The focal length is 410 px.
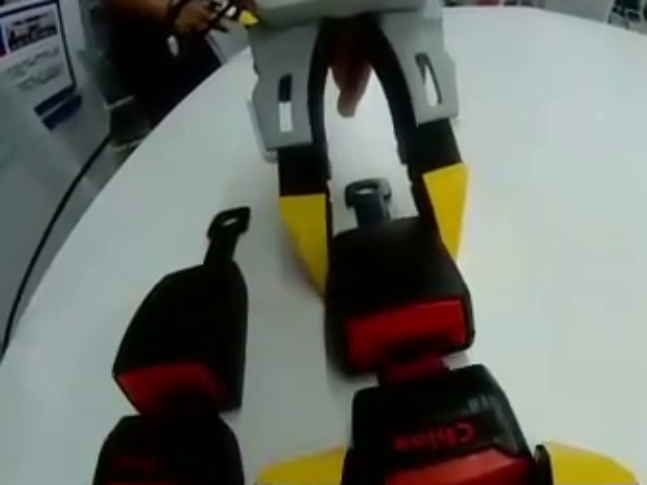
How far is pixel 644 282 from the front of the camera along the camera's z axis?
144mm

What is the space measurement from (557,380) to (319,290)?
0.371 ft

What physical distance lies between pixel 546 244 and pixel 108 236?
32.3 centimetres

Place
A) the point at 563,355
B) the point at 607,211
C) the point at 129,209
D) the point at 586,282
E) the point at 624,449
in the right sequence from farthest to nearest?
the point at 129,209
the point at 607,211
the point at 586,282
the point at 563,355
the point at 624,449

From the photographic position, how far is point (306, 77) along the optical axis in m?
0.168

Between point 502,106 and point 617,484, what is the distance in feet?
1.199

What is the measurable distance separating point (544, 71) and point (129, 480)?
57.1 cm

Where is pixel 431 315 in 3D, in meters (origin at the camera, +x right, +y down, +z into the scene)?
(0.036, 0.025, 0.132)

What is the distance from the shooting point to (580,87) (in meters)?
0.385

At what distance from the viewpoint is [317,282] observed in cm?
19.9

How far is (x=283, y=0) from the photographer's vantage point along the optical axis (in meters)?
0.141

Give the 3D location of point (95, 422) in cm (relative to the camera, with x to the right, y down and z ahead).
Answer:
(-11.5, 7.9, 15.8)

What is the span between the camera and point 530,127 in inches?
12.07

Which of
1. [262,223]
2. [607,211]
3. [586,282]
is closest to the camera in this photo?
[586,282]

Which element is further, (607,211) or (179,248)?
(179,248)

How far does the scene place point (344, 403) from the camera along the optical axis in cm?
14.0

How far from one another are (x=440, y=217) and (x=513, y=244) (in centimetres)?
4.5

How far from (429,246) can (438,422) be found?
7.4 cm

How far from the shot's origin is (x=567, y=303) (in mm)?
149

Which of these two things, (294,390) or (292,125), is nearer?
(294,390)

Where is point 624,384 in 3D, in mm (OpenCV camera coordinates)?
(106, 51, 110)

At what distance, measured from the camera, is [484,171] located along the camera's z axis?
10.06 inches

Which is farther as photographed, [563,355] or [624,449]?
[563,355]
